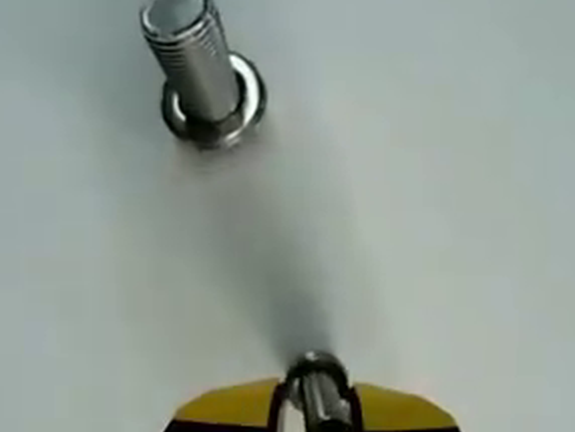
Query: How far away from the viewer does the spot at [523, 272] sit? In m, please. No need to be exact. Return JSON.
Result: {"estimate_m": 0.14}
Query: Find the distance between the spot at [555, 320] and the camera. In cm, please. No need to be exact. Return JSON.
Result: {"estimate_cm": 14}
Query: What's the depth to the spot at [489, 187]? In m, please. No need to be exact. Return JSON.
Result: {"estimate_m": 0.15}
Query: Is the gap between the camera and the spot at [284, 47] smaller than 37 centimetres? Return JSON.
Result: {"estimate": true}
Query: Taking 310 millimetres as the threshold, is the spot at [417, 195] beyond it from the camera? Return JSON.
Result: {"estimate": false}
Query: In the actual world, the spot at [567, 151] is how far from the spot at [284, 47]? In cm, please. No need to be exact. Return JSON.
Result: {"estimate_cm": 12}
